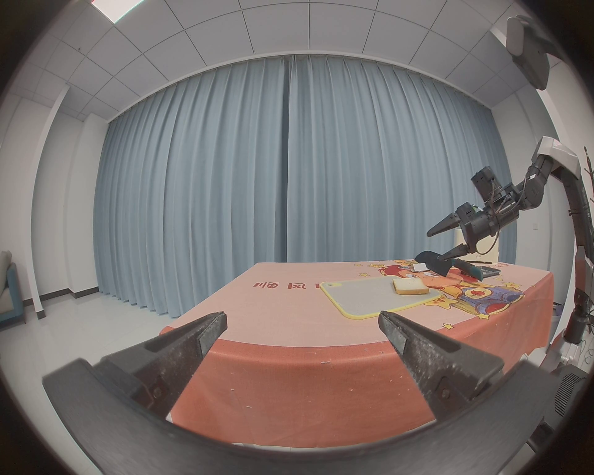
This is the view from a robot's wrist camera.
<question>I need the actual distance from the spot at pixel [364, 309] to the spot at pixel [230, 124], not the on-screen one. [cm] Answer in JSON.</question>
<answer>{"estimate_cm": 166.8}</answer>
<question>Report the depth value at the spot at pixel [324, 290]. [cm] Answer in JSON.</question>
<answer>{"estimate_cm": 37.4}</answer>
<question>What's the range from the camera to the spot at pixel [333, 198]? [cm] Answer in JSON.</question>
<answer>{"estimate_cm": 120.0}</answer>
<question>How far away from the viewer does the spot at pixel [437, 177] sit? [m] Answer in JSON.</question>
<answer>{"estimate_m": 1.139}</answer>
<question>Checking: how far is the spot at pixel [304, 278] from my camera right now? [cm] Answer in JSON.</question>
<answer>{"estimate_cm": 49.5}</answer>
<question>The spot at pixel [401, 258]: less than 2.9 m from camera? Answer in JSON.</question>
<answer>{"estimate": true}</answer>
